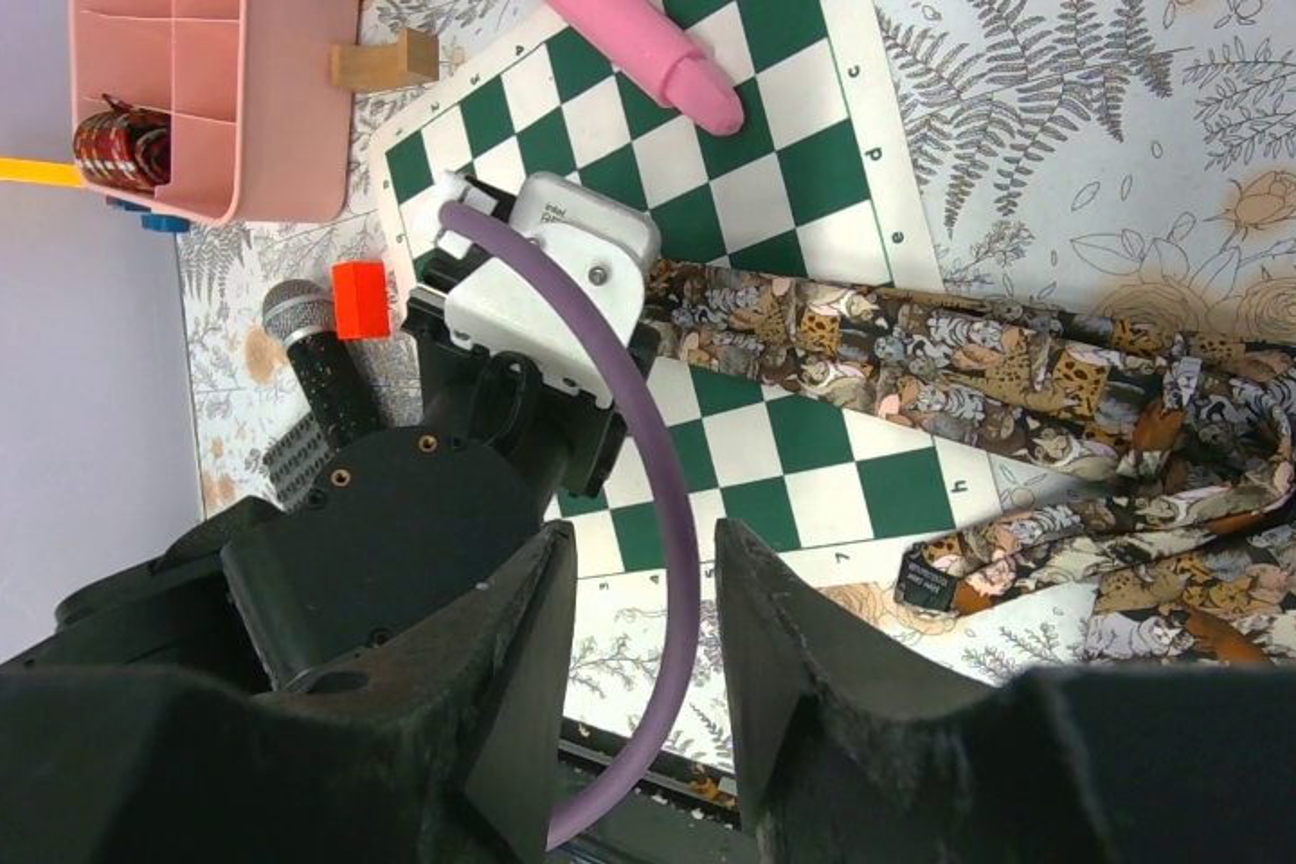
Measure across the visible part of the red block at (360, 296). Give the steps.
Actual span ≈ 5.0 cm
Endpoints: (358, 262), (364, 338)
Span in pixels = √((364 - 358)² + (338 - 262)²) = 76 px
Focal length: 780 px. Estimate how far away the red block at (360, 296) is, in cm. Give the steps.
Distance = focal length × actual span / span in pixels = 780 × 5.0 / 76 = 51.3 cm
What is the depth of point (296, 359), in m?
0.53
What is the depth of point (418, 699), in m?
0.07
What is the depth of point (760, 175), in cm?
36.6
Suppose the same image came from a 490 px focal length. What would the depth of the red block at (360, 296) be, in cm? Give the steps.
Distance = focal length × actual span / span in pixels = 490 × 5.0 / 76 = 32.2 cm
